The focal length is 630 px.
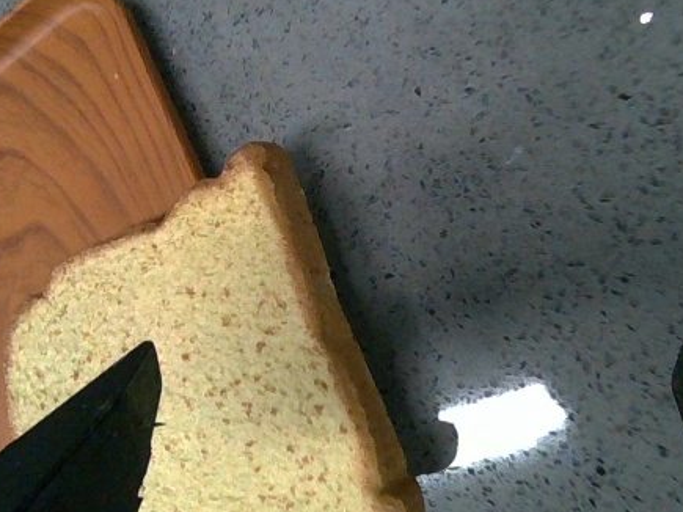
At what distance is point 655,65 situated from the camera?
171mm

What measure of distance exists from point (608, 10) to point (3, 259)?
243 millimetres

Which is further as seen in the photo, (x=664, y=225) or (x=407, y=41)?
(x=407, y=41)

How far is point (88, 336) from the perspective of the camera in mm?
211

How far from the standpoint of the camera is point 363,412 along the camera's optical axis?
0.550ft

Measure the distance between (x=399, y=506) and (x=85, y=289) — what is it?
4.83 inches

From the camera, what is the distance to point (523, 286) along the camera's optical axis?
0.610 feet

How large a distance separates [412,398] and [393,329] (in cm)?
2.2

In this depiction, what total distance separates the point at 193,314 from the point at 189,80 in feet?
0.30

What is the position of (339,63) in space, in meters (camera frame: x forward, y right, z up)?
(0.206, -0.001, 0.065)

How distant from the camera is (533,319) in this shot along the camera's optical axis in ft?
0.61

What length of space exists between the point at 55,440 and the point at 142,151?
0.562ft

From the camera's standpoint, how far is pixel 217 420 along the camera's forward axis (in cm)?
18.7

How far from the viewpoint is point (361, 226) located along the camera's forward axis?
0.20m

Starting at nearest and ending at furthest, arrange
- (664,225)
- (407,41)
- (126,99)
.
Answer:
(664,225), (407,41), (126,99)

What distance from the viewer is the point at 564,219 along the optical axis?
181 millimetres

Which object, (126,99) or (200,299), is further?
(126,99)

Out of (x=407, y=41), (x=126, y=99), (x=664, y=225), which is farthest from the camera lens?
(x=126, y=99)

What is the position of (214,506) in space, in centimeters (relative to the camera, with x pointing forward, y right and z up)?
(19.0, -3.8, -7.4)

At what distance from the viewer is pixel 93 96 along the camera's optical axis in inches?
9.48

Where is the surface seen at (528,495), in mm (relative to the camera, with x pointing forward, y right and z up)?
(186, 55, -70)

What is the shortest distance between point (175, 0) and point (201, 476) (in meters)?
0.17
